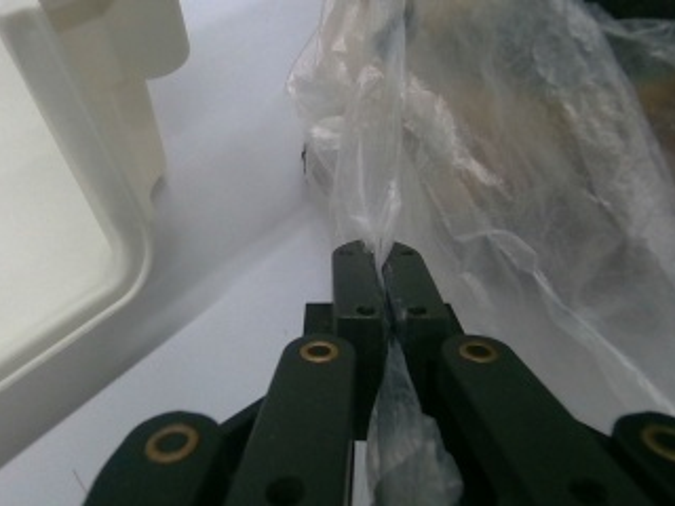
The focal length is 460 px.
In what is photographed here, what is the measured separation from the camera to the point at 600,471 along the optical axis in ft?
0.16

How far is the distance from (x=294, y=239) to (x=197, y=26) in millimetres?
116

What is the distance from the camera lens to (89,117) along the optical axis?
8.2cm

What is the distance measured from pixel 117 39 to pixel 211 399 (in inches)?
3.36

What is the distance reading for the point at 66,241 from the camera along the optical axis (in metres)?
0.14

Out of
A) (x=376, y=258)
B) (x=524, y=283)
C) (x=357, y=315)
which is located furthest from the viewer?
(x=524, y=283)

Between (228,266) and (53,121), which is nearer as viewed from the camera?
(53,121)

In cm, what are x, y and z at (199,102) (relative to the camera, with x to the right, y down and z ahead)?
(-5.2, -5.7, 17.1)

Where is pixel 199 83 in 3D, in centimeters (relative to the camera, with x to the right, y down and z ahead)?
(-5.4, -6.6, 17.6)

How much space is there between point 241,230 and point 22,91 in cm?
10.5

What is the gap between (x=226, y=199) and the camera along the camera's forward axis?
0.15 metres

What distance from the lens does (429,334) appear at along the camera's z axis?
0.08 meters

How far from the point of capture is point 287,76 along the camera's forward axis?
0.18 m

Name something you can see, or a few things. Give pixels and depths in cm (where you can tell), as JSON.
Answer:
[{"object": "tray", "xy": [76, 159], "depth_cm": 8.9}, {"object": "bag", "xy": [530, 211]}]

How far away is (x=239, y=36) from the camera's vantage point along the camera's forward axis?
0.19 m

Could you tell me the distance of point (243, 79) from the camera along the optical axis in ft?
0.59

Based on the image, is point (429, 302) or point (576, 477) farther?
point (429, 302)

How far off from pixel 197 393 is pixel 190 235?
0.05 metres
